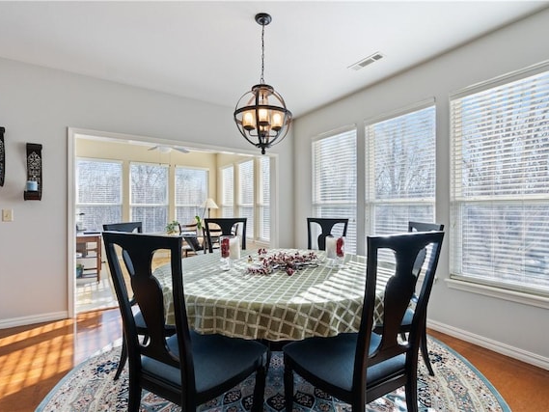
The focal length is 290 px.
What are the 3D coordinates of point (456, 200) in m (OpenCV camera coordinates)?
(1.74, -0.05, 2.69)

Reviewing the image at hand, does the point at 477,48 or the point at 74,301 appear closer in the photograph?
the point at 477,48

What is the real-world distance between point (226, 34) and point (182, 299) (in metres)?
2.30

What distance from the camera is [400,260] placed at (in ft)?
4.00

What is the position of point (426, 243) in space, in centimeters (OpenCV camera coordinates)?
(68, 17, 126)

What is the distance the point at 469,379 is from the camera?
195 centimetres

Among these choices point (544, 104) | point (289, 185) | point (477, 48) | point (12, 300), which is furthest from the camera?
point (289, 185)

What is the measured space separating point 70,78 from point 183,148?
1400mm

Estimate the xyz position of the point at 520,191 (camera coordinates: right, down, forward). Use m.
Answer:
(1.99, -0.12, 2.26)

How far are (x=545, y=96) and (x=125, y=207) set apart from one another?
6.93 m

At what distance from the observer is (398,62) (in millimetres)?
2970

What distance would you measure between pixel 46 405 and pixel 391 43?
3.73m

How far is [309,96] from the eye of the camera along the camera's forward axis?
3979mm

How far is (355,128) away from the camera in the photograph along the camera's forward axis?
3.80 metres

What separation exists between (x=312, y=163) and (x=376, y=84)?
1506 mm

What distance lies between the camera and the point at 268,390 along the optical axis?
6.12ft

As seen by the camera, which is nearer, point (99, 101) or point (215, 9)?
point (215, 9)

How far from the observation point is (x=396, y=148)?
10.8ft

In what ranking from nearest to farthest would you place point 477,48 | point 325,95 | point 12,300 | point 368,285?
point 368,285 < point 477,48 < point 12,300 < point 325,95

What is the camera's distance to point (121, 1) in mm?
2166

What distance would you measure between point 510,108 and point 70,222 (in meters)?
4.42

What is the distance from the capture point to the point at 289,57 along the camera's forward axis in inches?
114

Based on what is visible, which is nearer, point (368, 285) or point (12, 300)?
point (368, 285)
